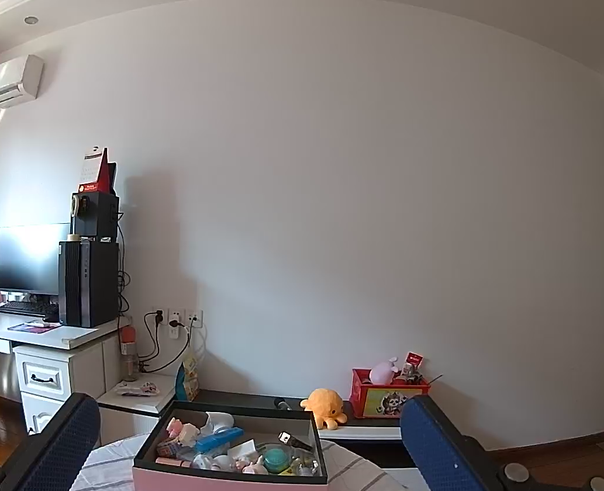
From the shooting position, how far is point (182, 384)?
54.79 inches

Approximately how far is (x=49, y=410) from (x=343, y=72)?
2.054 metres

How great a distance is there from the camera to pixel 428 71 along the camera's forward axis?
173.4 cm

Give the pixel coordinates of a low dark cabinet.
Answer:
(254, 400)

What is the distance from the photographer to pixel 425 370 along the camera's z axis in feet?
5.341

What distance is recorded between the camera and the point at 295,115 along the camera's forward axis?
5.543 ft

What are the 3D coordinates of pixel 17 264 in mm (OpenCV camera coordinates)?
(-1451, 48, 1434)

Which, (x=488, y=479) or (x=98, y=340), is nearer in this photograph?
(x=488, y=479)

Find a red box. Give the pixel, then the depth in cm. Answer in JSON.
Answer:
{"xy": [388, 398], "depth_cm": 140.7}

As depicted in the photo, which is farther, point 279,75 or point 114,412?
point 279,75

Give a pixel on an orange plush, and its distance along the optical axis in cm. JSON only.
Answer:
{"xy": [325, 406], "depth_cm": 131.8}

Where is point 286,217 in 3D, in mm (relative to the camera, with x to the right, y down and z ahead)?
(-71, -130, 1651)

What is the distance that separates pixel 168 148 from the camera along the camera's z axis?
1659 mm

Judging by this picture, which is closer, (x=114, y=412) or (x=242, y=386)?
(x=114, y=412)

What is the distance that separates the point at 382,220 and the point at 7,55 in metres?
2.778

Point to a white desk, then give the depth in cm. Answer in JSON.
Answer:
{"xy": [20, 330], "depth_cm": 108.0}

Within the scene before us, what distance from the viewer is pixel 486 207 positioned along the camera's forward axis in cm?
169.5

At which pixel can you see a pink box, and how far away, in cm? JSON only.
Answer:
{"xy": [225, 490], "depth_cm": 40.1}

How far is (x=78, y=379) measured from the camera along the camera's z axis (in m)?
1.101

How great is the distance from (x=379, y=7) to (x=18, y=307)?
8.533 ft

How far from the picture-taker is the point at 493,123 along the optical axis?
68.14 inches

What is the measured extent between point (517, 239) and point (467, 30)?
4.196ft
